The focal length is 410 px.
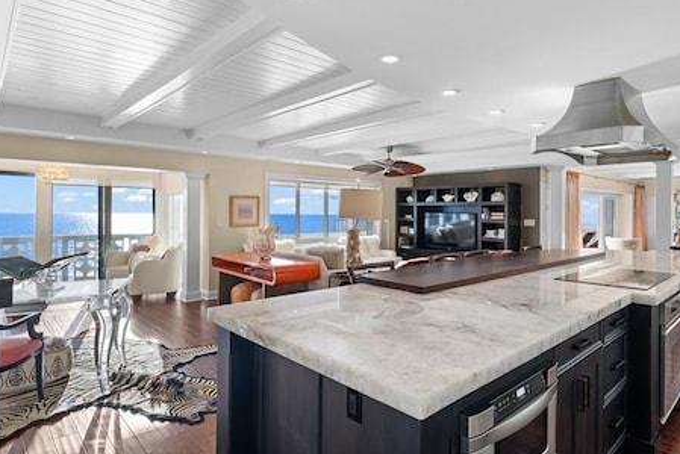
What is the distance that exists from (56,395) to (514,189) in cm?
719

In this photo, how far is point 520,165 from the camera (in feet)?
23.6

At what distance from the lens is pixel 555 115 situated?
11.1 ft

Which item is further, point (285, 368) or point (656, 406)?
point (656, 406)

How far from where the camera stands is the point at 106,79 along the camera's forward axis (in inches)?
143

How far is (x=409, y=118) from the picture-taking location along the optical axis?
431 cm

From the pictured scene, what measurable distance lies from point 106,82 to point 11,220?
505cm

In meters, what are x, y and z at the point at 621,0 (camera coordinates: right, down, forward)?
(1.17, -0.94, 1.58)

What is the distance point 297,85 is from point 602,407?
317 centimetres

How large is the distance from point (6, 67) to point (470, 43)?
347 cm

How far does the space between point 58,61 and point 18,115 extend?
185 cm

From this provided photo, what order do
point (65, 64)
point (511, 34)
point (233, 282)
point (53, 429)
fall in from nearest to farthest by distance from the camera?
point (511, 34), point (53, 429), point (65, 64), point (233, 282)

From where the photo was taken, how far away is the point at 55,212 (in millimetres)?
7670

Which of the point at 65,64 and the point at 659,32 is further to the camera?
the point at 65,64

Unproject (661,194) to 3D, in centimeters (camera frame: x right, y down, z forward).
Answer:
(428, -43, 506)

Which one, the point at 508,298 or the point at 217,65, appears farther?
the point at 217,65

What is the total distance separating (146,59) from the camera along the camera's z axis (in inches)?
123

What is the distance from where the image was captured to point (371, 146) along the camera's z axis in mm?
6591

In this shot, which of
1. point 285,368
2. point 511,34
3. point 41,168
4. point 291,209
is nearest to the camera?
point 285,368

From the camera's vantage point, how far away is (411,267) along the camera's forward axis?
2.99m

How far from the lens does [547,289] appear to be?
2.21 m

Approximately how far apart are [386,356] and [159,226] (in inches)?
330

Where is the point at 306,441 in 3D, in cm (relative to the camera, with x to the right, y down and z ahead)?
(-11, 76, 149)
